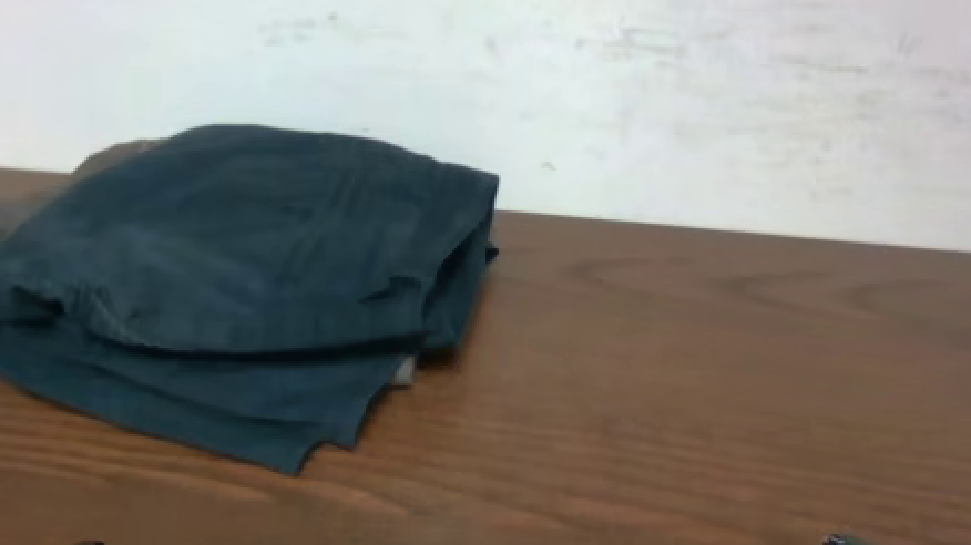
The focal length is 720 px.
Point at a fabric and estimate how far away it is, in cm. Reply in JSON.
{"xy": [218, 295], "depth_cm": 38.7}
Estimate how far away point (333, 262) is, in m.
0.423
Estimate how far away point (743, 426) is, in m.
0.390
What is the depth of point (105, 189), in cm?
44.3
